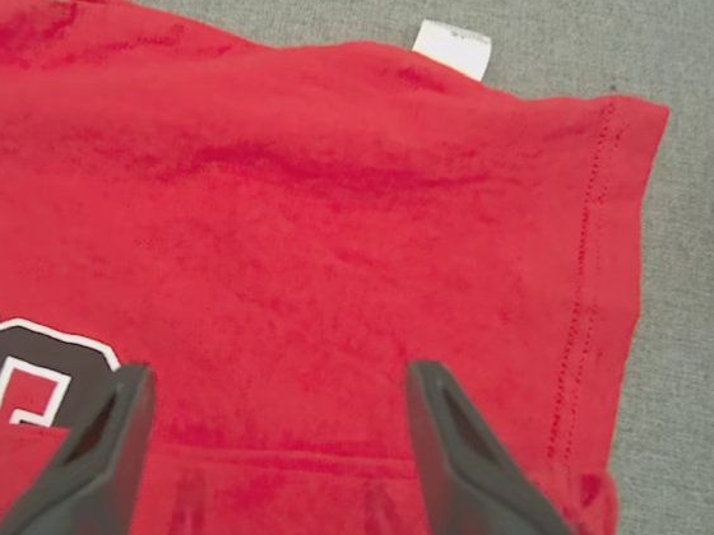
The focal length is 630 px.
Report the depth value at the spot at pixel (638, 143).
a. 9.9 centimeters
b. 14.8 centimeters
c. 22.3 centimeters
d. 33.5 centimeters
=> c
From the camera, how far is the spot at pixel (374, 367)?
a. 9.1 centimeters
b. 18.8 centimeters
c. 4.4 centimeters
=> b
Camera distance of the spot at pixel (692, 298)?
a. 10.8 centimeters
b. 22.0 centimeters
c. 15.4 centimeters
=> b
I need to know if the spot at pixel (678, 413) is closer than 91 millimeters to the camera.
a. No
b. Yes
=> a
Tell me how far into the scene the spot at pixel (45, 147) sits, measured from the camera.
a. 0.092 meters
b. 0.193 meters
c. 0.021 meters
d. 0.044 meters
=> b
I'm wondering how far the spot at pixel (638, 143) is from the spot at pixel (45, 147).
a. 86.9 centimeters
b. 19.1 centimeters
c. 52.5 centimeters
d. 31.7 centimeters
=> b
